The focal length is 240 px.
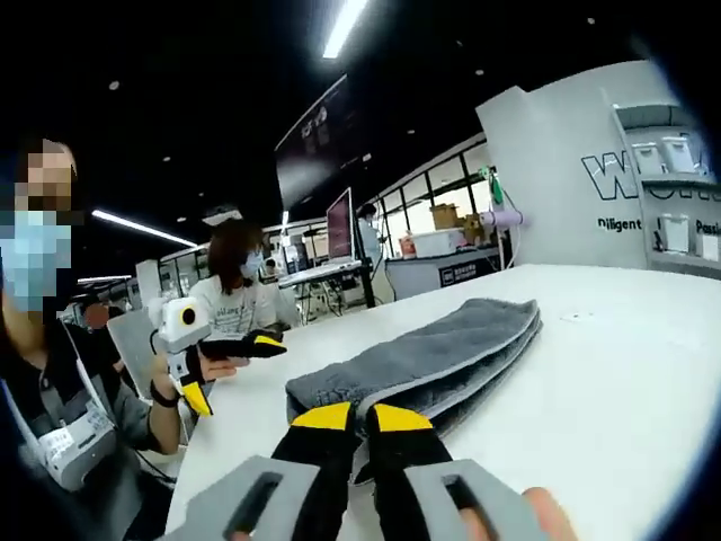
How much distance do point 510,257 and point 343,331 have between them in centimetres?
272.9

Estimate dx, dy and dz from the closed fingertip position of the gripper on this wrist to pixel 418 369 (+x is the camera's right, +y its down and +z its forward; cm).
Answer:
(4.5, 2.3, 9.5)

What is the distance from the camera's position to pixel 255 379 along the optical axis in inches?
13.43

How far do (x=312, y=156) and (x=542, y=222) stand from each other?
2.549 meters

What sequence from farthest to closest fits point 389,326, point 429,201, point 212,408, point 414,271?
point 429,201
point 414,271
point 389,326
point 212,408

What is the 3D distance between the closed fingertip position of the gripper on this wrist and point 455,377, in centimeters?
10.8

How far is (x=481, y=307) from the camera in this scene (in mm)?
351

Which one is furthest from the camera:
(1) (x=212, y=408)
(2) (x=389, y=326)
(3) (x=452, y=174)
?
(3) (x=452, y=174)

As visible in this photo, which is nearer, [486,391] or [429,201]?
[486,391]

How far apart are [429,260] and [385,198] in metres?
4.005

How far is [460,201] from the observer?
148.75 inches

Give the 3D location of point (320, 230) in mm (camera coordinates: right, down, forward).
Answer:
(-1118, -1612, 6210)

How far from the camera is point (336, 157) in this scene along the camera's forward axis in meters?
0.681

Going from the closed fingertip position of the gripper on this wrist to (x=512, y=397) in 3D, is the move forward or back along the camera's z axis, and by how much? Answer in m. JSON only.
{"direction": "forward", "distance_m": 0.061}

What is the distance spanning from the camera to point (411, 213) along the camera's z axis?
4.989m

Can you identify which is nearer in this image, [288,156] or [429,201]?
[288,156]

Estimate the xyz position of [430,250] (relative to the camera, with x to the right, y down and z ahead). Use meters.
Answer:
(0.673, -0.385, 2.234)

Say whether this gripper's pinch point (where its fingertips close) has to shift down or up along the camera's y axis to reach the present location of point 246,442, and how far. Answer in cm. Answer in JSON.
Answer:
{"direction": "down", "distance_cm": 10.4}

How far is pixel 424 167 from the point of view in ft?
13.756

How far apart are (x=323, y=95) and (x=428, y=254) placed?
6.045ft

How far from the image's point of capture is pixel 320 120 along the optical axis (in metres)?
0.679

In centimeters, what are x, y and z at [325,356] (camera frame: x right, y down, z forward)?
(-6.4, 11.6, 39.9)

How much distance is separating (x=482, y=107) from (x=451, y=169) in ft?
5.342

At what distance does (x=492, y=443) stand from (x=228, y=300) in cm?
92.9

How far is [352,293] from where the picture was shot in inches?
169.44

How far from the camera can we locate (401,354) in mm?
255

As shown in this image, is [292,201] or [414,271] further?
[414,271]
